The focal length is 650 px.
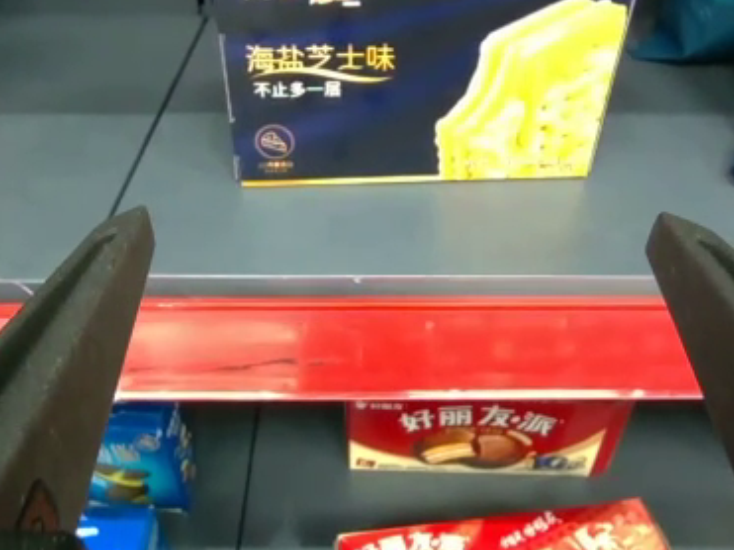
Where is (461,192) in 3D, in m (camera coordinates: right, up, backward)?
(0.042, 0.036, -0.282)

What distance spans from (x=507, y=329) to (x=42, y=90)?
29.0 centimetres

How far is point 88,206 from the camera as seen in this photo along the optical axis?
27.6 centimetres

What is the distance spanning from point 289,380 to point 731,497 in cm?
53.7

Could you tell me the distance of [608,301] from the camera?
23.7 cm

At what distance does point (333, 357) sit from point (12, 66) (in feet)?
0.944

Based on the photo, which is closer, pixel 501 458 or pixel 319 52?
pixel 319 52

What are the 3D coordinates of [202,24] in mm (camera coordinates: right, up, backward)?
(-112, 171, -433)

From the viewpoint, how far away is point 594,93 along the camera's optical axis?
0.263 metres

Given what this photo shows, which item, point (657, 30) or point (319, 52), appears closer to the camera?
point (319, 52)

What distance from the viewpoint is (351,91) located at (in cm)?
25.9

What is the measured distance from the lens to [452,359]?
0.245m

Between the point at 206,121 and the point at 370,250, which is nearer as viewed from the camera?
the point at 370,250

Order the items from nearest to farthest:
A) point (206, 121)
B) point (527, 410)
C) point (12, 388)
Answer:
1. point (12, 388)
2. point (206, 121)
3. point (527, 410)

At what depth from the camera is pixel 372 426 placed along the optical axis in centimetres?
59.1

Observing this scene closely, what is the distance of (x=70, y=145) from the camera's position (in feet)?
1.030

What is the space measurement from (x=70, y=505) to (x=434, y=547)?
424 millimetres

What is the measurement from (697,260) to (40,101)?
1.135ft

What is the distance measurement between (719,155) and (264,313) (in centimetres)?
22.8

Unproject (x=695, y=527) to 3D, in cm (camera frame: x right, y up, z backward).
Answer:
(29.5, -22.6, -58.8)

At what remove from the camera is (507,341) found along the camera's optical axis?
0.241 meters

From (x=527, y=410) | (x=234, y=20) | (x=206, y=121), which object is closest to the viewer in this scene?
(x=234, y=20)

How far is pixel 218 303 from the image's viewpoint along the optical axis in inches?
9.42
